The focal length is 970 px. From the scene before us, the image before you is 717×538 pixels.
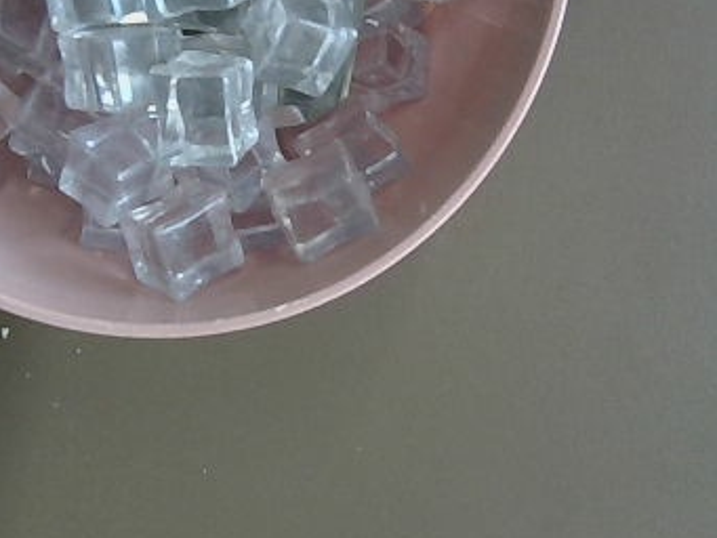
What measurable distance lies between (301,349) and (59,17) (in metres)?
0.15

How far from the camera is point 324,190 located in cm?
25.7

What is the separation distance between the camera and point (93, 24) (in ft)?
0.76

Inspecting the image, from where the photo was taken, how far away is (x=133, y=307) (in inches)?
9.65

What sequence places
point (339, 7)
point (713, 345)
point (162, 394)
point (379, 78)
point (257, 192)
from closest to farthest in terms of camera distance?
point (339, 7)
point (257, 192)
point (379, 78)
point (162, 394)
point (713, 345)

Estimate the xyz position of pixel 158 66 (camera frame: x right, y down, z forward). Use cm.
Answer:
(-4.9, -5.0, 23.6)

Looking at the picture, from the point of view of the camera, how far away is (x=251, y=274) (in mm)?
258

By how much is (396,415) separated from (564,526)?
7.6 cm

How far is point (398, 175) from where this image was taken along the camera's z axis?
0.880 feet

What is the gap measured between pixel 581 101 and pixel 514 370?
0.320 ft

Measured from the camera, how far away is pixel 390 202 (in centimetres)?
26.2

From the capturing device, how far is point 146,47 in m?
0.23

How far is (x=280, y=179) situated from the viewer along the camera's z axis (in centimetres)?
25.9

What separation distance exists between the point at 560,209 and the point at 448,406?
8.0 cm

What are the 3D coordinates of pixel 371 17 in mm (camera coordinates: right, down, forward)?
(4, -72, 275)

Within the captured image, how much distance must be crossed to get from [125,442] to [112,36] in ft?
0.52

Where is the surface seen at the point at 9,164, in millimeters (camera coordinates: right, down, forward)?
(-103, -31, 281)

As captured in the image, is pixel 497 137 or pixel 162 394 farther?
pixel 162 394

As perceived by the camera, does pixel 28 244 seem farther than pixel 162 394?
No

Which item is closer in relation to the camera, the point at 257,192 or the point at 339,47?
the point at 339,47

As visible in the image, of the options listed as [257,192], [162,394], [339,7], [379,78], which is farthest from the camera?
[162,394]

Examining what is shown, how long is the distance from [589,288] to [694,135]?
2.55 inches

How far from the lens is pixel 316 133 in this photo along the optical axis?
267 millimetres
